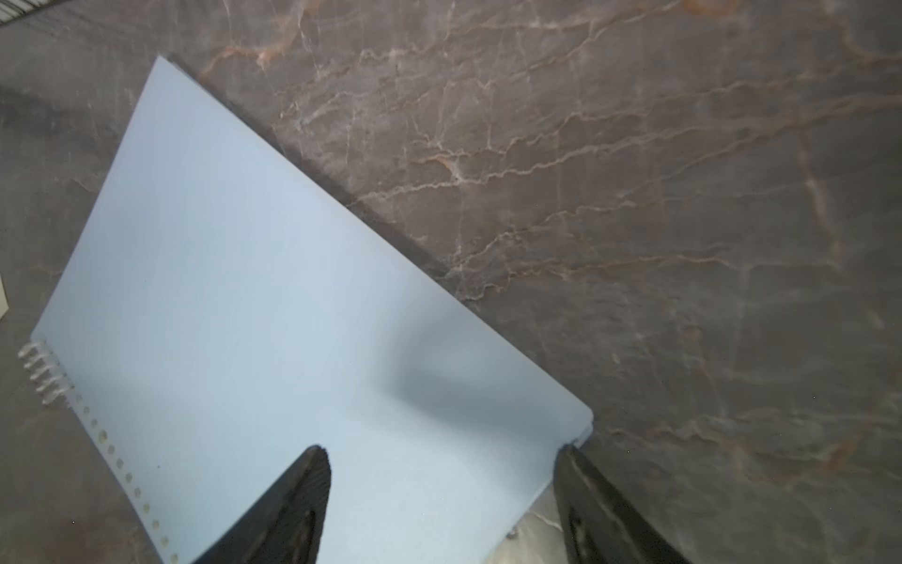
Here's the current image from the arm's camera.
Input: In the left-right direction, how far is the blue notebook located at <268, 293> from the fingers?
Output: Best guess: 79 mm to the left.
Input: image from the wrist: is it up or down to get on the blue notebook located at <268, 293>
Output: I'd say up.
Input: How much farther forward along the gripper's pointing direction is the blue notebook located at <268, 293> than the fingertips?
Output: Something like 62 mm.
